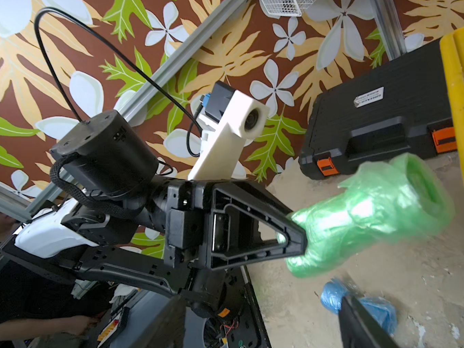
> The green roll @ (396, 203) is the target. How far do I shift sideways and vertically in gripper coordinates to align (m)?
It's 0.066 meters right and 0.025 meters up in the gripper's frame.
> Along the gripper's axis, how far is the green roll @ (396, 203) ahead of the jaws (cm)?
3.5 centimeters forward.
